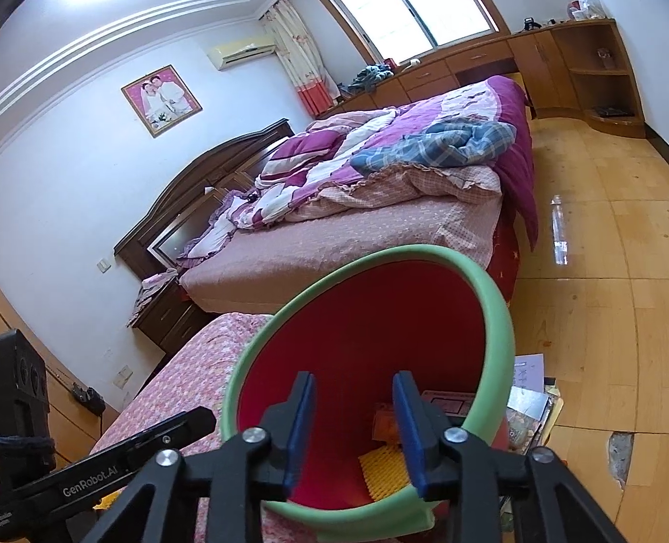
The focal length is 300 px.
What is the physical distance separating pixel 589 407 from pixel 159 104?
3.253 m

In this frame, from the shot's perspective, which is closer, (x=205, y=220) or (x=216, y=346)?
(x=216, y=346)

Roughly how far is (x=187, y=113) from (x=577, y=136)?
10.272 feet

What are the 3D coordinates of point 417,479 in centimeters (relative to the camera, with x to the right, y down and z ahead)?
(2.3, 5.8, 6.6)

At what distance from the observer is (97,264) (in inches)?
67.07

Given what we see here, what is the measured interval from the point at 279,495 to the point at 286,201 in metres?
1.112

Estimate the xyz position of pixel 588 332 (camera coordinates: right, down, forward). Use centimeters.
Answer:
(69.4, 14.5, 58.3)

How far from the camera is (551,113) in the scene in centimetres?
176.0

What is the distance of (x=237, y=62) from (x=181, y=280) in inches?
96.15

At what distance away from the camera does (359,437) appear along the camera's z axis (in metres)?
0.360

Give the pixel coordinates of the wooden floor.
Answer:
(619, 283)

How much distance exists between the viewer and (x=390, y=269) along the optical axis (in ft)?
0.939

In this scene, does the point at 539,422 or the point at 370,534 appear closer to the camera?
the point at 370,534

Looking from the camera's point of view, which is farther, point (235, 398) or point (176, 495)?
point (235, 398)

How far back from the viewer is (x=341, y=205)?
0.848m

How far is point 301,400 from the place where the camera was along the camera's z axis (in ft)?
0.325

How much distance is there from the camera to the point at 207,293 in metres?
1.544

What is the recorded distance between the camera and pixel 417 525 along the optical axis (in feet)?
0.367
